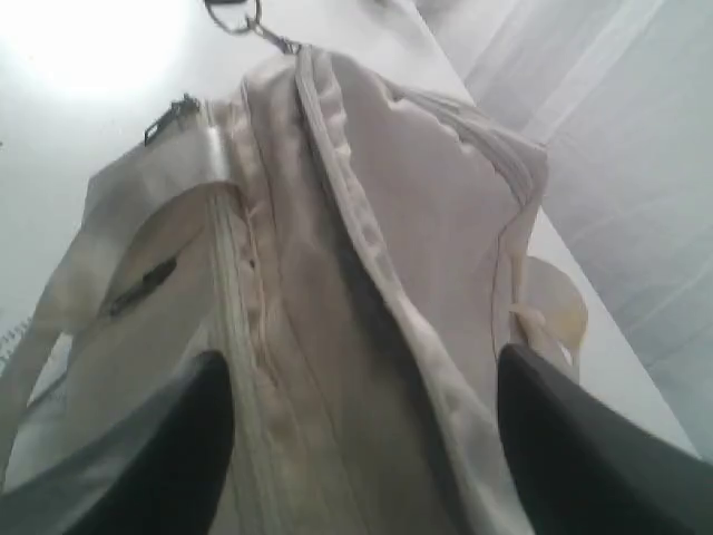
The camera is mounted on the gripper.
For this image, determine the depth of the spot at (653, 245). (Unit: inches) 29.8 in.
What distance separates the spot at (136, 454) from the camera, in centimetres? 8.1 cm.
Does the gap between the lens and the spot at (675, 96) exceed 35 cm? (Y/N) Y.
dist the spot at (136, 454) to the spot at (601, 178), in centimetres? 84.4 cm.
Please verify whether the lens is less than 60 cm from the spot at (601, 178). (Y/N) N.
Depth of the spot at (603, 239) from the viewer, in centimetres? 81.6 cm.
